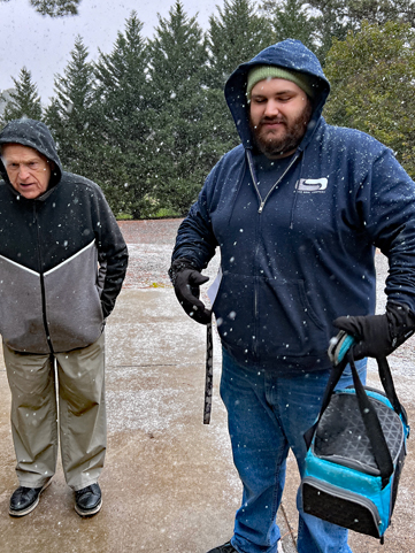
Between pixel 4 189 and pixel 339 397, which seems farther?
pixel 4 189

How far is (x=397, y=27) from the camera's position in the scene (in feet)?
39.4

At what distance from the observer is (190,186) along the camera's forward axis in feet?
54.2

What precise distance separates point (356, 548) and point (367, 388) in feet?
2.97

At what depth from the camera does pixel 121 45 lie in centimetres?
1667

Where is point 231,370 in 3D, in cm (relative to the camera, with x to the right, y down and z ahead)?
(9, 34, 185)

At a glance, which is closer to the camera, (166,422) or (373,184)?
(373,184)

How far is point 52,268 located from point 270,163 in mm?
993

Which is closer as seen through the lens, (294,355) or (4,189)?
(294,355)

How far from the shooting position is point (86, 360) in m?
2.20

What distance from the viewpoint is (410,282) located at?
141 cm

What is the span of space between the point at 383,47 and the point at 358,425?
12.7 metres

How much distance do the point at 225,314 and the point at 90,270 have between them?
28.0 inches

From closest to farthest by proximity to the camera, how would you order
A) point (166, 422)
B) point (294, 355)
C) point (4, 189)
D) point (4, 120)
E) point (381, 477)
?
point (381, 477)
point (294, 355)
point (4, 189)
point (166, 422)
point (4, 120)

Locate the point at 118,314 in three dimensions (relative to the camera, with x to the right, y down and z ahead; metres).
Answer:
(-0.84, 0.36, 4.75)

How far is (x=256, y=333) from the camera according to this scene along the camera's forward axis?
1.68 meters

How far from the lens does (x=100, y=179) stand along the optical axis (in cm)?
1672

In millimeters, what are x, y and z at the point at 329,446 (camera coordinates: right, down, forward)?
(333, 464, 1397)

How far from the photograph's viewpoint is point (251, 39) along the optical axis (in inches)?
677

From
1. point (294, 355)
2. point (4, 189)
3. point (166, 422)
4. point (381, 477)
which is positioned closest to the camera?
point (381, 477)

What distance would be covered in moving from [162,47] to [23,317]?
16.9 m

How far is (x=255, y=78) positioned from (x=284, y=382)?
104 centimetres

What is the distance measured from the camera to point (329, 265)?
5.17 ft
